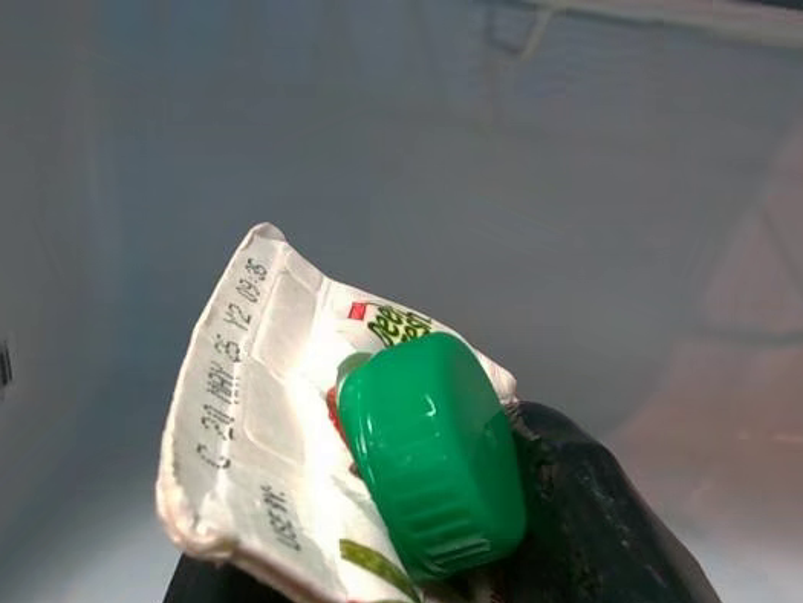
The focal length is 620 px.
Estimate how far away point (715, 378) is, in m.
0.31
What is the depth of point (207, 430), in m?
0.06
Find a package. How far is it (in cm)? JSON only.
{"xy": [256, 462], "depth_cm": 6.3}
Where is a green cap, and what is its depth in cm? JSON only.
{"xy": [422, 420], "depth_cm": 6.9}
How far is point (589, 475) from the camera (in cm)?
6.6
